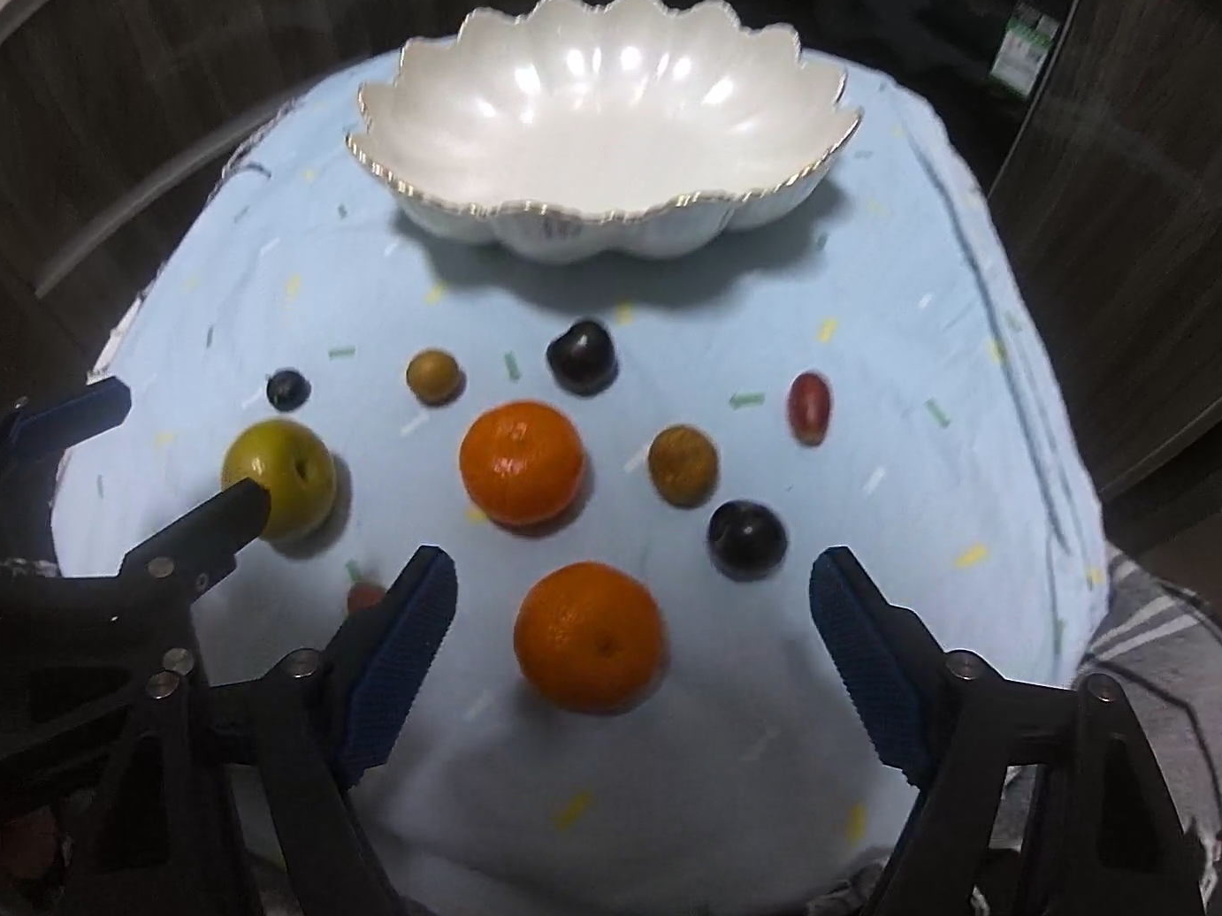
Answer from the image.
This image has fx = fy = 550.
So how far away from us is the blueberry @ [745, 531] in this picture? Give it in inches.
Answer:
Somewhere near 6.8 in.
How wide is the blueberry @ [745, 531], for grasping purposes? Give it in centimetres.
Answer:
About 2.7 cm across.
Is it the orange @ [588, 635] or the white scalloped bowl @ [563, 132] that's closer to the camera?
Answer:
The orange is closer.
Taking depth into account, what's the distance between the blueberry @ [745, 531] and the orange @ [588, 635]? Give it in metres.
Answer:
About 0.062 m.
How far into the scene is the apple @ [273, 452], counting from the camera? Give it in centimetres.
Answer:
About 16.4 cm.
